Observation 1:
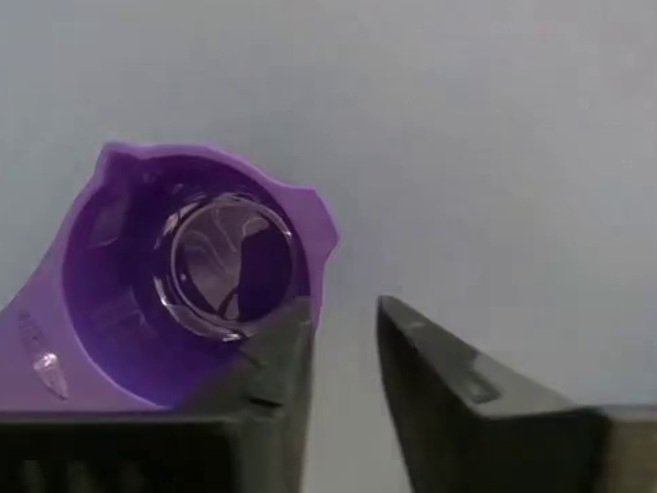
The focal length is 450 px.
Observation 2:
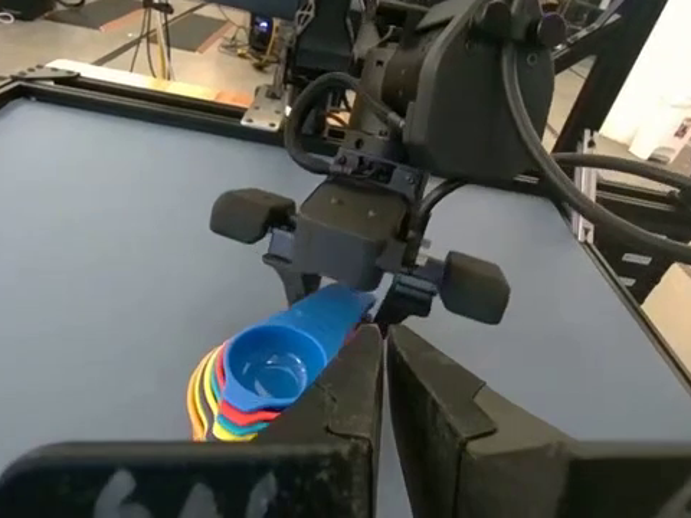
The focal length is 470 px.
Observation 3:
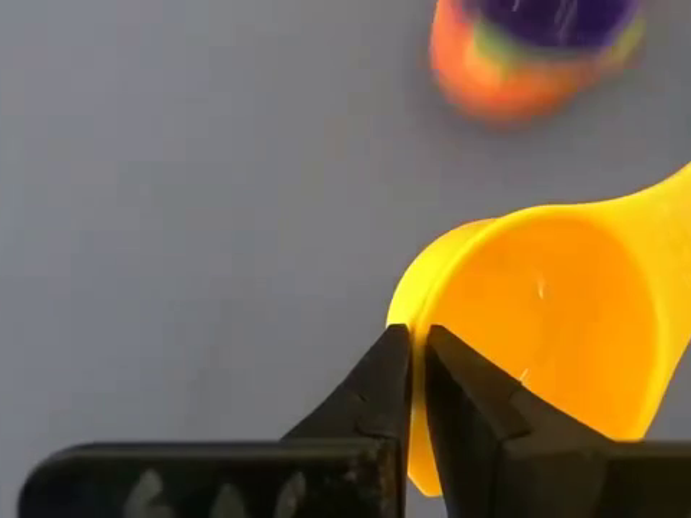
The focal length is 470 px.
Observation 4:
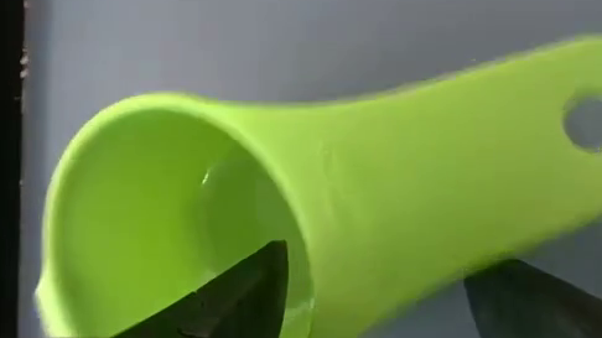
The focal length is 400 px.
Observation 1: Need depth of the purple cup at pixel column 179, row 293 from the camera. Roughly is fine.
0.15 m

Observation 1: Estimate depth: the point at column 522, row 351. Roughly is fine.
0.17 m

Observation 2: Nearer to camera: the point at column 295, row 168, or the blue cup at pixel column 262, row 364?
the blue cup at pixel column 262, row 364

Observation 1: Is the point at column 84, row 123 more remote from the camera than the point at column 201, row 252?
yep

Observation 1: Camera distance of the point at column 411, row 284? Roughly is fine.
0.17 m

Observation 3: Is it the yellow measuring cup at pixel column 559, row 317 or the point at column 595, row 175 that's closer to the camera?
the yellow measuring cup at pixel column 559, row 317

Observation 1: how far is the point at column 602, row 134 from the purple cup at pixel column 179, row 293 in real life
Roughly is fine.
0.15 m

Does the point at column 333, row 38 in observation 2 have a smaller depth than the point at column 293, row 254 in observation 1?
nope

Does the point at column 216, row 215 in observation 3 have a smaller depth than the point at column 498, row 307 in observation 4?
nope

